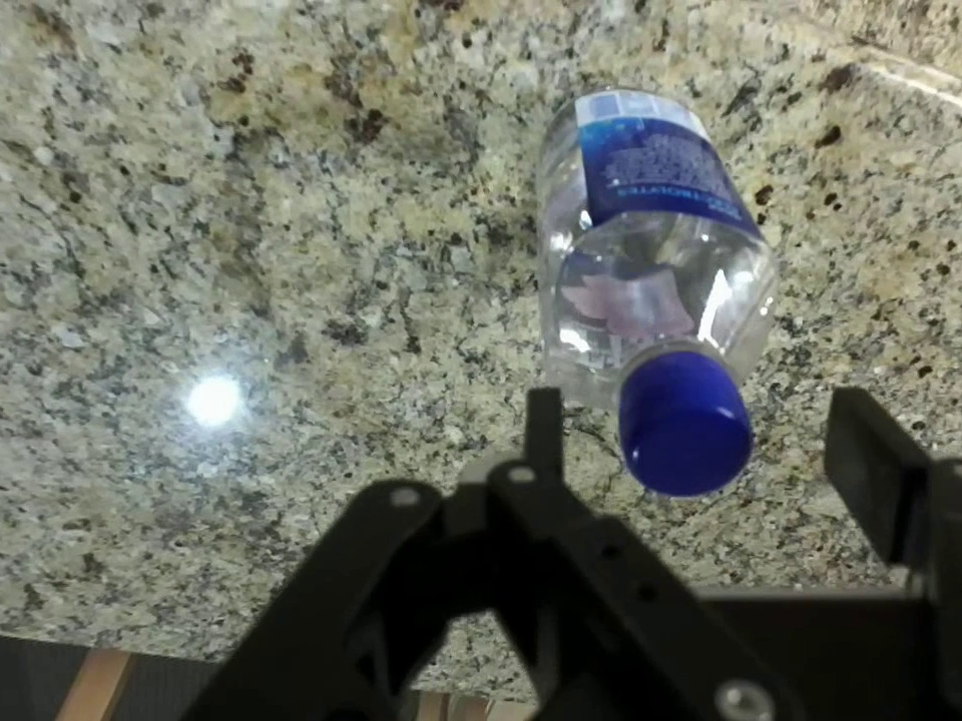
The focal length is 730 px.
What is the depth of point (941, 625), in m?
0.081
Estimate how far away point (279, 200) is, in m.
0.315
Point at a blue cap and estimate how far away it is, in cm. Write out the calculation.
Pixel: (684, 426)
Opposite edges: (660, 355), (704, 494)
Size in pixels = √((704 - 660)² + (494 - 355)²) = 146 px
Real size ≈ 3.4 cm
Depth = focal length · real size / size in pixels = 730 · 3.4 / 146 = 17.0 cm
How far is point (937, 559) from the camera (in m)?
0.095
